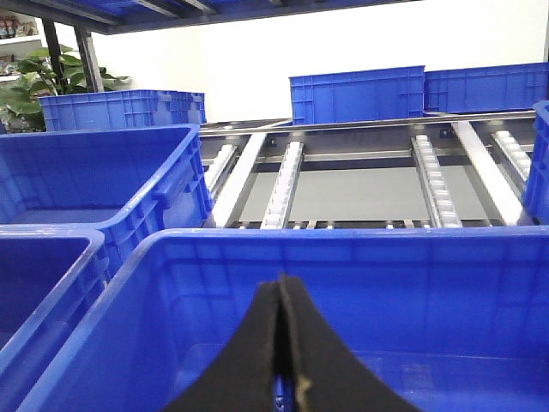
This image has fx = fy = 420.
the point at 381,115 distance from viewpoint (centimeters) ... 122.7
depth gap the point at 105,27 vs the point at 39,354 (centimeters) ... 138.3
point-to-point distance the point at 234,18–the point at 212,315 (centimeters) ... 143.0
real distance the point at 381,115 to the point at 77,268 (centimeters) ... 101.2
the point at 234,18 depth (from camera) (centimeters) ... 163.8
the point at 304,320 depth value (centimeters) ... 9.0
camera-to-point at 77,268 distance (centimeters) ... 39.5
